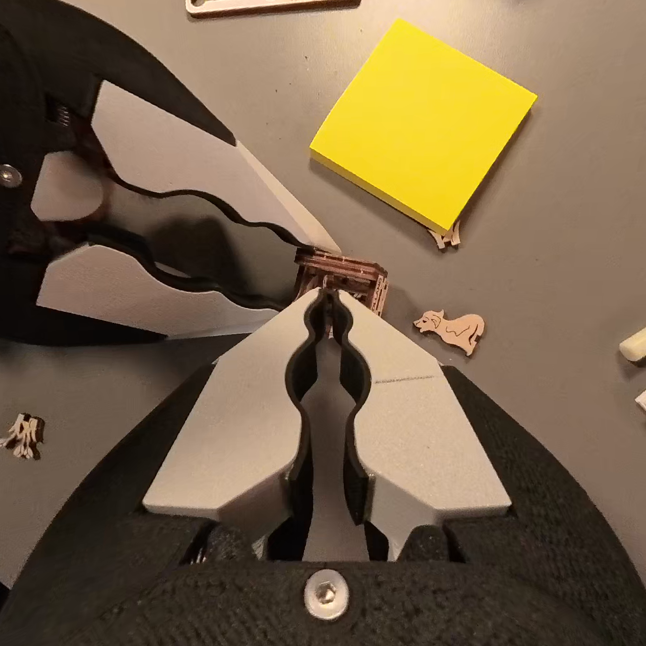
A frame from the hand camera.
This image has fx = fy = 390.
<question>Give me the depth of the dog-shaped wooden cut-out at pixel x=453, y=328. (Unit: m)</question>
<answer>approx. 0.176 m</answer>
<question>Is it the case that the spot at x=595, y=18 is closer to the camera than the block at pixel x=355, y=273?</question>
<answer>no</answer>
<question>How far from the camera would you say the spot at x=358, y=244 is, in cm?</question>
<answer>approx. 18.6 cm</answer>
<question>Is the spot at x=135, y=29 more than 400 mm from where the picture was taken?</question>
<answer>no</answer>
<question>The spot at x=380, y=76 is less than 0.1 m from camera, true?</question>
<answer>no</answer>
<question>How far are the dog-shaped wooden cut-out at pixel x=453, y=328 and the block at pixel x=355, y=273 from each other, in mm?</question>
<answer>approx. 56 mm</answer>
